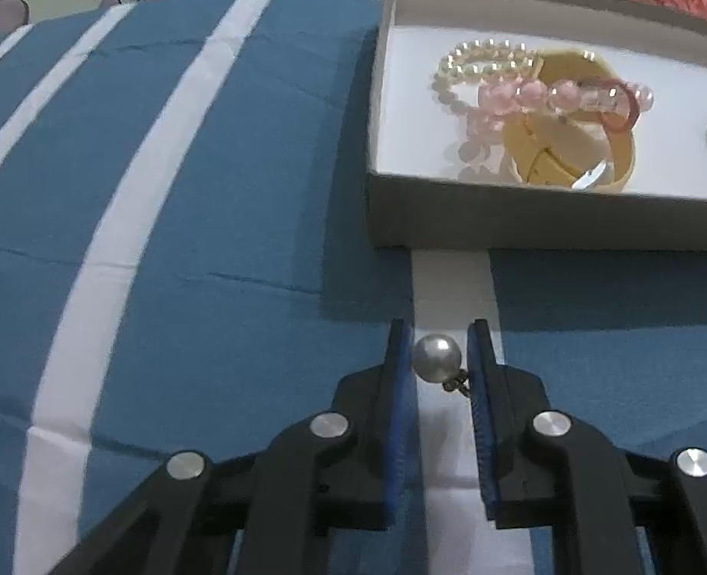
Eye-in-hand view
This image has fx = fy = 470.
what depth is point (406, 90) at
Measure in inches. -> Along the camera's viewing axis, point (406, 90) is 8.7 inches out.
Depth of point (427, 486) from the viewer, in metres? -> Looking through the camera, point (427, 486) is about 0.121 metres away.
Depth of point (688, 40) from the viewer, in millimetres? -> Point (688, 40) lies at roughly 246 millimetres from the camera.
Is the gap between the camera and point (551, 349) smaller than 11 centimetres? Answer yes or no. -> No
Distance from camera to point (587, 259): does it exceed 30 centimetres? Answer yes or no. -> No
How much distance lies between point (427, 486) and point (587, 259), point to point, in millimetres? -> Point (427, 486) and point (587, 259) are 101 millimetres apart.
